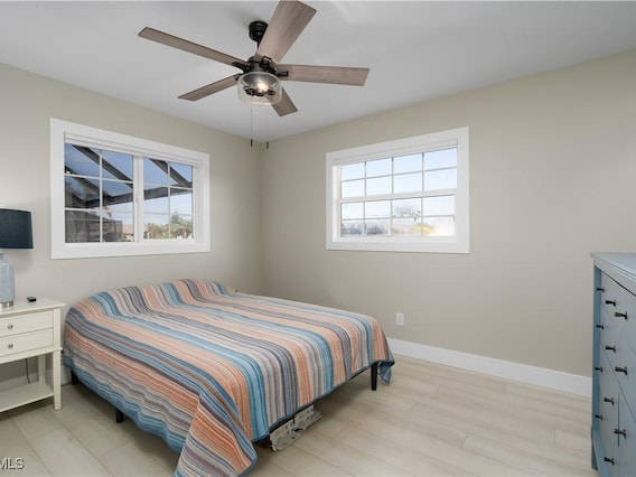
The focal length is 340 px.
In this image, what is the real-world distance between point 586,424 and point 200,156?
396 cm

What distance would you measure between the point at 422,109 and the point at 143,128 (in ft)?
8.86

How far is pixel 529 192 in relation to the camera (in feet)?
9.14

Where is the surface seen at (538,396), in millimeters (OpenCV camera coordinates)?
(1616, 1168, 2557)

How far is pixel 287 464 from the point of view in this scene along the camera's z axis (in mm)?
1778

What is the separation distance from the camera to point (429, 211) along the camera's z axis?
3.35 metres

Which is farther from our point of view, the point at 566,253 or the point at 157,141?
the point at 157,141

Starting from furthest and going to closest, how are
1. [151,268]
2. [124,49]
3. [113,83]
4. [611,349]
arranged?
[151,268], [113,83], [124,49], [611,349]

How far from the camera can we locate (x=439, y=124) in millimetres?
3172

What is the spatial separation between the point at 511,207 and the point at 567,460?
1781 millimetres

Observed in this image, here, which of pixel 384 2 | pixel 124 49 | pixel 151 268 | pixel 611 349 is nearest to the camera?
pixel 611 349

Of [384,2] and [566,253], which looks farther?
[566,253]

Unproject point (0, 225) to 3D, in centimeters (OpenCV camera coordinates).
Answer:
(-205, -8, 209)

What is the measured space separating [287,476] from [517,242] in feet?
7.95

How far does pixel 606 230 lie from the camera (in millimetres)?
2511

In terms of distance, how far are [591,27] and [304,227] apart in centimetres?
294

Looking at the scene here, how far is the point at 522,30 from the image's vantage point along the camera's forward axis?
215cm

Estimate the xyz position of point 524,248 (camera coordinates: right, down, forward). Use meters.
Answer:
(1.67, 0.08, 2.81)

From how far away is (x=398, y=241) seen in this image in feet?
11.5

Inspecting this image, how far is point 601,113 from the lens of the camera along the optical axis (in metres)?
2.52

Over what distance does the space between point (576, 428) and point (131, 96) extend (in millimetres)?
4171

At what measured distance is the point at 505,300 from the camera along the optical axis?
2895 mm

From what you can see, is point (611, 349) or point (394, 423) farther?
point (394, 423)
